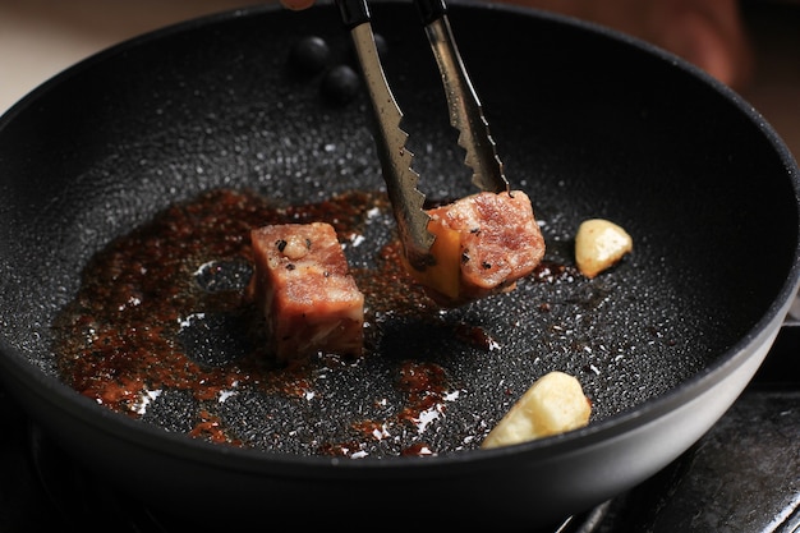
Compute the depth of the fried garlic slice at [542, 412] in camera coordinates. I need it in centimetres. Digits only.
41.5
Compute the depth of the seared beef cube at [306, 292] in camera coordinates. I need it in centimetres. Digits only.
43.9
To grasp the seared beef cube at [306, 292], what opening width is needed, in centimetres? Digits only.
2.6
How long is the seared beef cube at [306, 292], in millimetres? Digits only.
38
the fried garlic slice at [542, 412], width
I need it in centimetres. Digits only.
1.4
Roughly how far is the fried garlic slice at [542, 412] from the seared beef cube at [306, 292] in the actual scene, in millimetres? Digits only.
73
